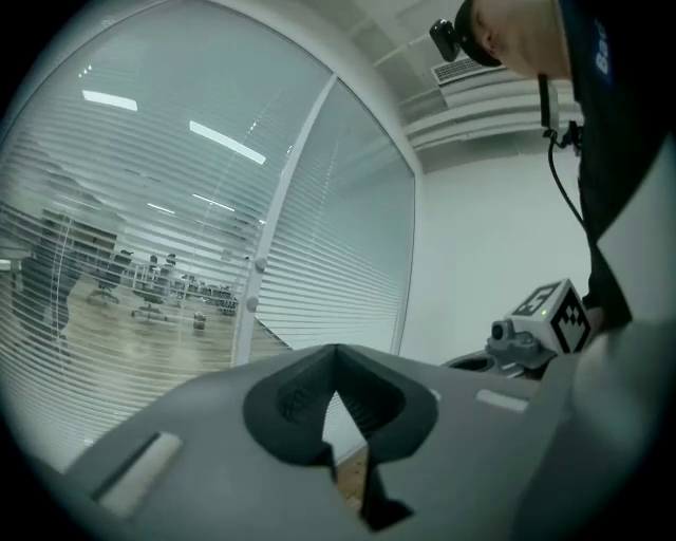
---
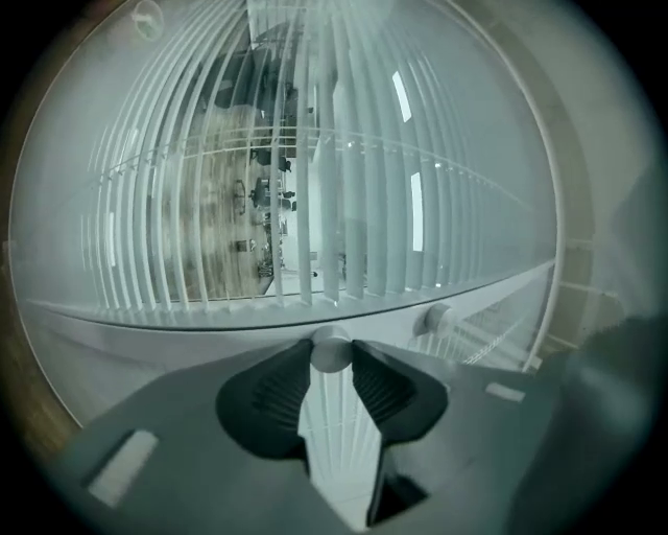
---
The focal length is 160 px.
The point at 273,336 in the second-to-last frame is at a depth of forty centimetres.
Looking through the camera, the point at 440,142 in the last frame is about fourteen centimetres away.
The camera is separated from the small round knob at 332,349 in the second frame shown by eleven centimetres.
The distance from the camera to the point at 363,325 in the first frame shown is sixty-seven centimetres.
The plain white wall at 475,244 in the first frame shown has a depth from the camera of eighty-three centimetres.
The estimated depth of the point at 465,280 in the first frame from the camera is eighty-two centimetres.
